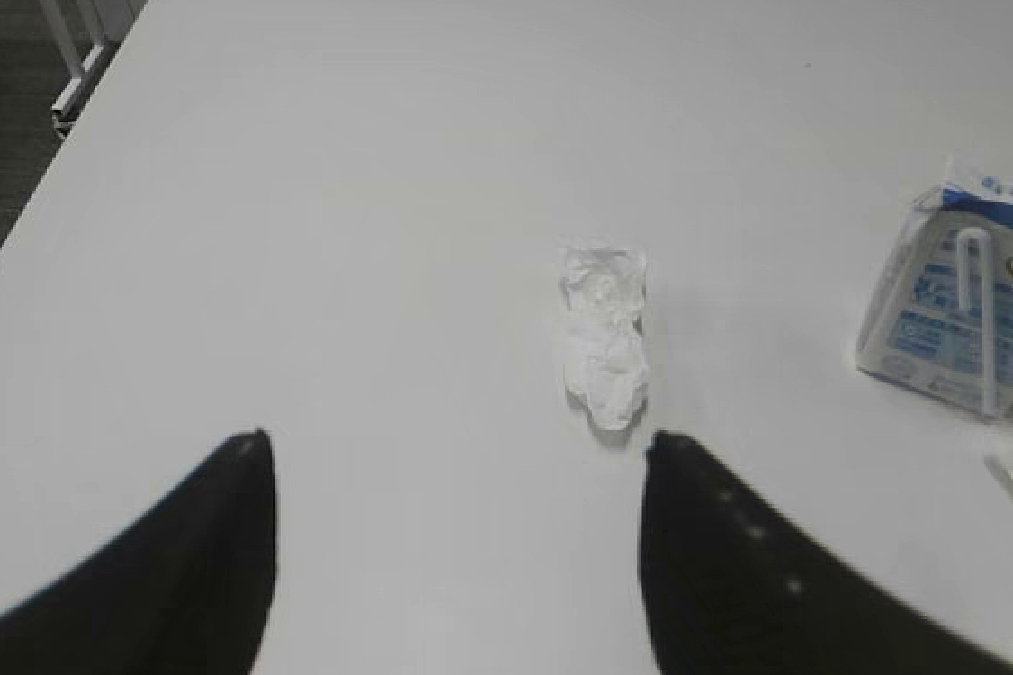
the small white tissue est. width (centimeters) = 4
